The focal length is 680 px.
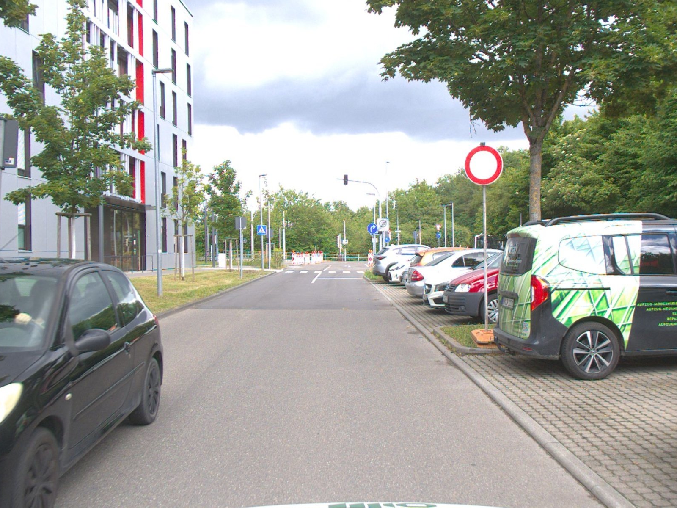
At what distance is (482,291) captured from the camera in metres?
13.3

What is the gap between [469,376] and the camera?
8.75 metres

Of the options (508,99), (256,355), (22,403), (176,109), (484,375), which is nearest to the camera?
(22,403)

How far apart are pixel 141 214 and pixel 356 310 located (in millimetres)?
26221

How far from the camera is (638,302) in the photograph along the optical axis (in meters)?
7.89

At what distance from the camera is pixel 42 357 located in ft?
13.4

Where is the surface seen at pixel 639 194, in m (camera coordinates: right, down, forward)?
(9.66, -1.81, 21.78)

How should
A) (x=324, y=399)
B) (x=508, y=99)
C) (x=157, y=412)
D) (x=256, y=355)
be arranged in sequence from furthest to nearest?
(x=508, y=99), (x=256, y=355), (x=324, y=399), (x=157, y=412)

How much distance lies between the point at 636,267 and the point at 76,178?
12.5 m

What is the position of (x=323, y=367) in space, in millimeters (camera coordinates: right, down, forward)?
(-200, 1459, 9234)

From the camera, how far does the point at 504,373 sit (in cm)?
848

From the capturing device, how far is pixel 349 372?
8.85 metres

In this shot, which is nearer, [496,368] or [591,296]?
[591,296]

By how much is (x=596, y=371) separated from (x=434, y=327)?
5.84 metres

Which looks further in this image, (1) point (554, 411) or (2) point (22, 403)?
(1) point (554, 411)

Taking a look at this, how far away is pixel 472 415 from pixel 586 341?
2.14 m

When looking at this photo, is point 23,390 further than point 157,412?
No

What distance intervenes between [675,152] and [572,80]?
404 inches

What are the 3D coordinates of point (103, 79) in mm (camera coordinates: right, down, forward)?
(-5189, -3677, 15147)

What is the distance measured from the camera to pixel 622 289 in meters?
7.89

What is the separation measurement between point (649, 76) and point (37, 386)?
10.3 metres

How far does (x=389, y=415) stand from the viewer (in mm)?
6590

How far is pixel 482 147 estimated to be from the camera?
34.5 ft
